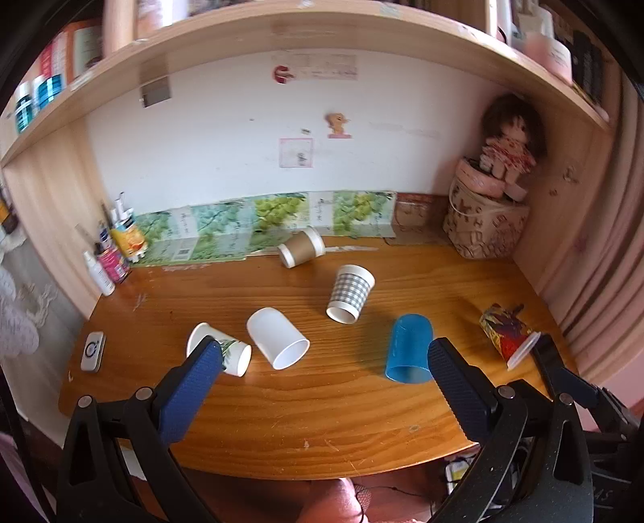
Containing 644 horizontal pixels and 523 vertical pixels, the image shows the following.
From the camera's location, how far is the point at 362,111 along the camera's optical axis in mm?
424

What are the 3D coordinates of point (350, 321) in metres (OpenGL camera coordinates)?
(0.046, -0.087, -0.409)

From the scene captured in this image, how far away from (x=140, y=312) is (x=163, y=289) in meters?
0.078

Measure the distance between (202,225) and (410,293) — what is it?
52.3 centimetres

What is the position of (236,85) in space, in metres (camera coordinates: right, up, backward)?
(-0.168, 0.359, -0.363)

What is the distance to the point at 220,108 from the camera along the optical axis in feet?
1.287

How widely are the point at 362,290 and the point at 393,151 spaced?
0.321 m

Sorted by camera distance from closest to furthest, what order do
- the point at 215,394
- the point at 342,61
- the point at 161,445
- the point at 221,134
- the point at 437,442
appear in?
the point at 161,445
the point at 437,442
the point at 215,394
the point at 342,61
the point at 221,134

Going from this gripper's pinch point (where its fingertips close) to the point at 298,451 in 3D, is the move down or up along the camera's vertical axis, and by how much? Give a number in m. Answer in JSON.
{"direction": "down", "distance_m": 0.208}

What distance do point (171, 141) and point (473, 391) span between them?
0.616m

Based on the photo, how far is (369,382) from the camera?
339 mm

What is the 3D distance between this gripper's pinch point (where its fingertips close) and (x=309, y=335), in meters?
0.282

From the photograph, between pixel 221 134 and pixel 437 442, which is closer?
pixel 437 442

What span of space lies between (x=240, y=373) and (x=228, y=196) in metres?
0.398

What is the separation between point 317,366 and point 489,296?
39.3 centimetres

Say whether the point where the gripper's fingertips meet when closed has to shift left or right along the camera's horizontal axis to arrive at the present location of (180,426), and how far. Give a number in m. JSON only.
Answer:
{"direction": "left", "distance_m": 0.051}

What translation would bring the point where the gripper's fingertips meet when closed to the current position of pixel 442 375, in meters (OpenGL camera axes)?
(0.050, -0.010, 0.043)

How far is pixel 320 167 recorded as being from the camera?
51.0 centimetres

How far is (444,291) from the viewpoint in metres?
0.466

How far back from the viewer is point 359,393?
1.072 feet

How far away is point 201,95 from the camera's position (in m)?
0.364

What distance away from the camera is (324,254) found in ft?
1.787

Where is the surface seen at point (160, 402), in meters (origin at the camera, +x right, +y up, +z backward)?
(-0.054, -0.045, -0.061)

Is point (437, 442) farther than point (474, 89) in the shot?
No

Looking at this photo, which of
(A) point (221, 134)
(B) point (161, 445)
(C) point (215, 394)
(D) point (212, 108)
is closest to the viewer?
(B) point (161, 445)

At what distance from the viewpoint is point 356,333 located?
15.82 inches

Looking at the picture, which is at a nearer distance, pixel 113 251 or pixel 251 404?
pixel 251 404
